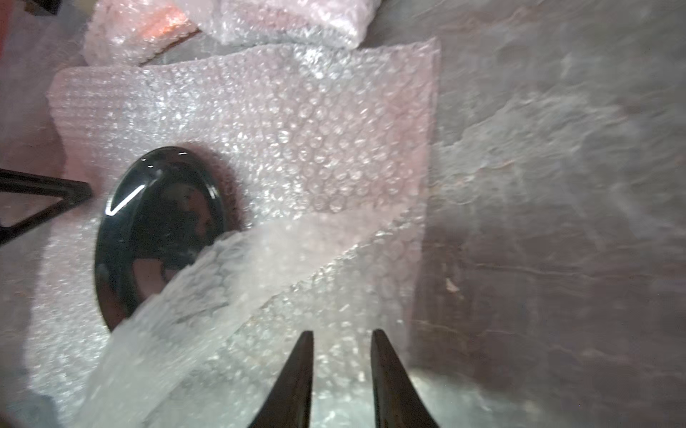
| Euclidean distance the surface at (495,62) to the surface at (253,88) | 17 cm |
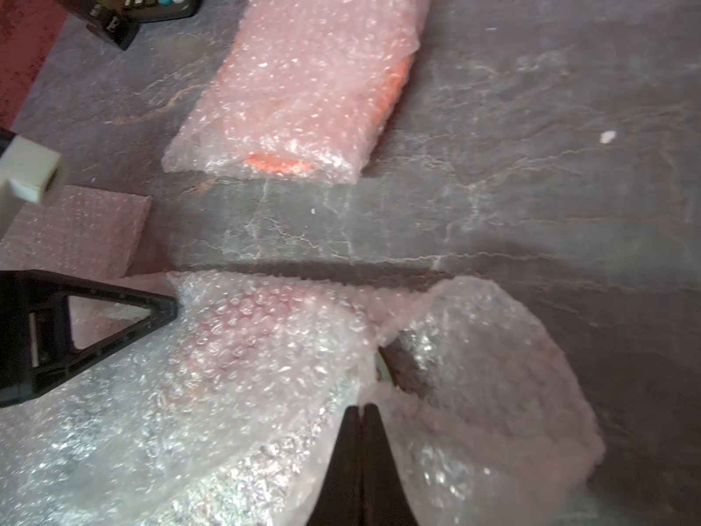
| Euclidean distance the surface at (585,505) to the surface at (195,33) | 45 cm |
